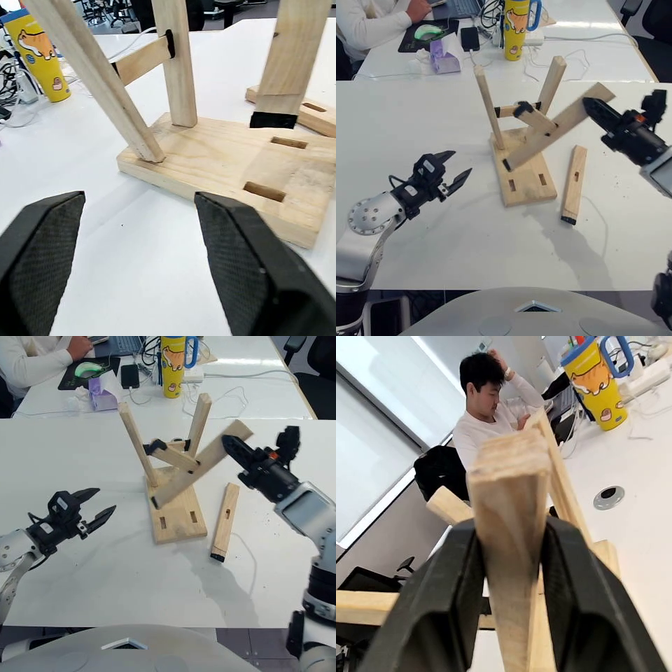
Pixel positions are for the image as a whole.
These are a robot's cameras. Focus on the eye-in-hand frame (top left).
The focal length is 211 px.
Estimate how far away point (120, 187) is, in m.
0.290
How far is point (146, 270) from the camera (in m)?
0.202
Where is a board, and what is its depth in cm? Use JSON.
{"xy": [237, 164], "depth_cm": 23.6}
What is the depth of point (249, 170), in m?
0.226
